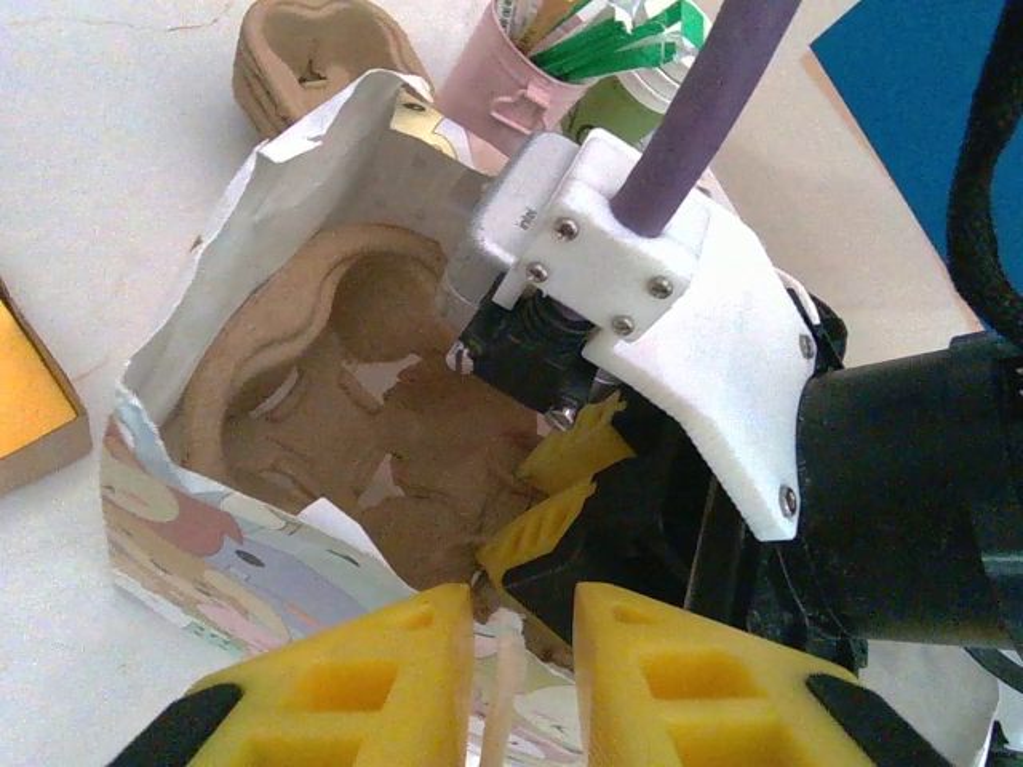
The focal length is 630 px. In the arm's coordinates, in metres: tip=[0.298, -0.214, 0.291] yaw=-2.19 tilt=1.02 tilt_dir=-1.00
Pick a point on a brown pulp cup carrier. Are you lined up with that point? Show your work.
Brown pulp cup carrier: pixel (320, 366)
Going straight down, the gripper lands at: (234, 672)
Gap right in the image ≈ -0.014 m (as if seen from straight overhead; perspective puts the point's pixel right of the landing spot)
Gap up in the image ≈ 0.087 m
Image right, in the arm's axes = (cos(yaw), sin(yaw)) = (cos(-2.19), sin(-2.19)) = (-0.580, -0.814)
Image up, in the arm's axes = (-sin(yaw), cos(yaw)) = (0.814, -0.580)
Move = gap right · image right + gap up · image up = -0.014 · (-0.580, -0.814) + 0.087 · (0.814, -0.580) = (0.079, -0.039) m
New position = tip + move = (0.298, -0.214) + (0.079, -0.039) = (0.377, -0.253) m
Length of the move = √(0.079² + (-0.039)²) = 0.088 m
Lined up (within 0.02 m)? 0.088 ≥ 0.02, so no
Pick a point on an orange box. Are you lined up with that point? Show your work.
Orange box: pixel (31, 400)
Going straight down, the gripper lands at: (234, 672)
Gap right in the image ≈ -0.112 m
Gap up in the image ≈ 0.111 m
Image right, in the arm's axes = (cos(yaw), sin(yaw)) = (cos(-2.19), sin(-2.19)) = (-0.580, -0.814)
Image up, in the arm's axes = (-sin(yaw), cos(yaw)) = (0.814, -0.580)
Move = gap right · image right + gap up · image up = -0.112 · (-0.580, -0.814) + 0.111 · (0.814, -0.580) = (0.155, 0.027) m
New position = tip + move = (0.298, -0.214) + (0.155, 0.027) = (0.453, -0.187) m
Length of the move = √(0.155² + 0.027²) = 0.157 m
Lined up (within 0.02 m)? 0.157 ≥ 0.02, so no
